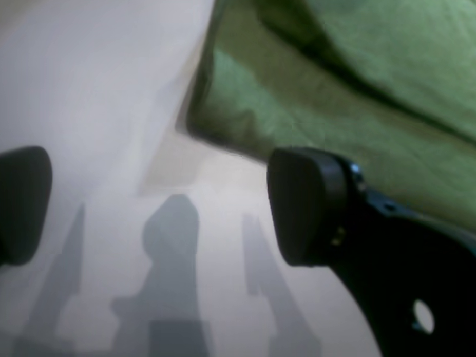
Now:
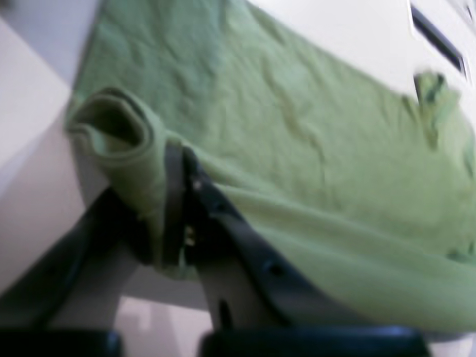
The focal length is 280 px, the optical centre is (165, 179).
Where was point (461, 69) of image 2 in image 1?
out of view
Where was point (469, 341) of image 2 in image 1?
out of view
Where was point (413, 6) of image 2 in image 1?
out of view
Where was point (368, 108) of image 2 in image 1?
out of view
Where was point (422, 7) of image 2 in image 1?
out of view
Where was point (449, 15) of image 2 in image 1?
out of view
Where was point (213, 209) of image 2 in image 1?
on the gripper
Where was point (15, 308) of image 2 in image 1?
on the gripper
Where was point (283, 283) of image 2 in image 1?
on the gripper
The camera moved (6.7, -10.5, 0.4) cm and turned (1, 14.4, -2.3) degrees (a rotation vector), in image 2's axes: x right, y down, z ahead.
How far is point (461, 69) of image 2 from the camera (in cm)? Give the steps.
In image 1: out of view, so can't triangulate
Depth by eye ≈ 47.4 cm
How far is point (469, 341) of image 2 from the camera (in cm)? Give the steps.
In image 1: out of view, so can't triangulate
Depth by eye ≈ 31.2 cm
